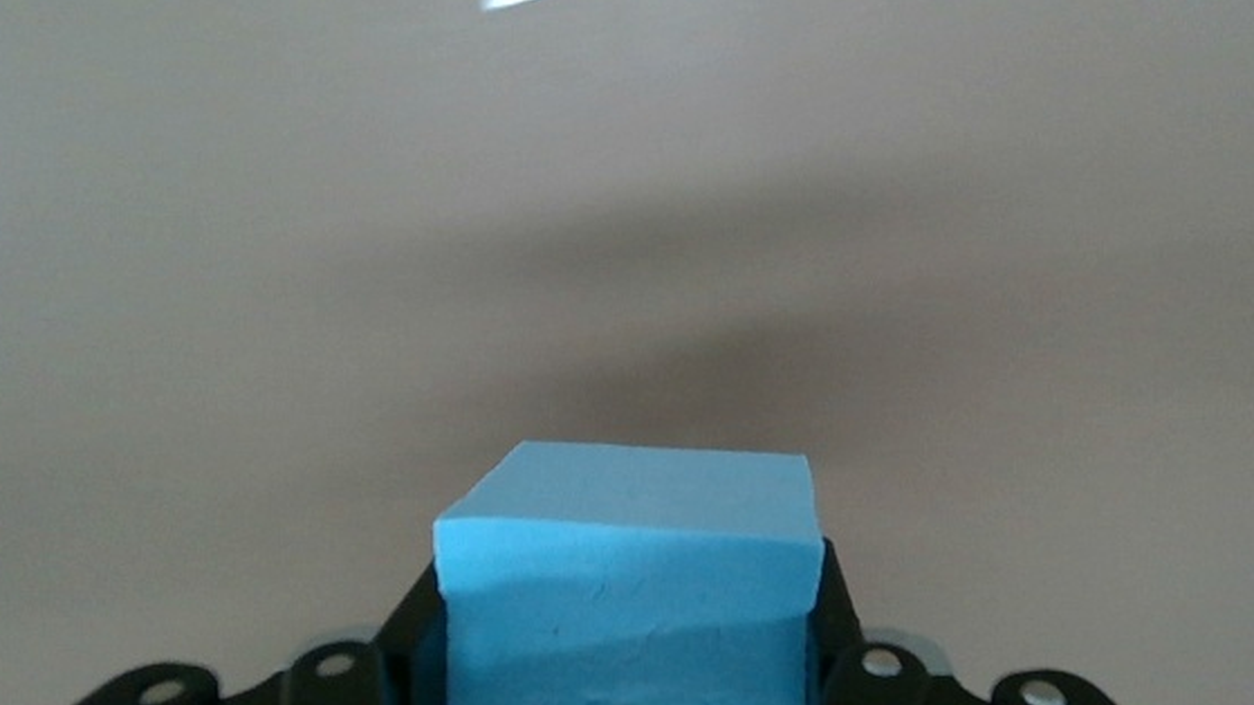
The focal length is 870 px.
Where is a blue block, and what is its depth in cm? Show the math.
Pixel: (631, 587)
Endpoints: (450, 609), (807, 616)
Apparent size = √((807 − 450)² + (616 − 609)²) = 357 px
Real size ≈ 5.4 cm
Depth = focal length × real size ÷ apparent size = 870 × 5.4 ÷ 357 = 13.2 cm
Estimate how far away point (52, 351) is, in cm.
36.9
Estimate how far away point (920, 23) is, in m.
0.351
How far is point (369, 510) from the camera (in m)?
0.388
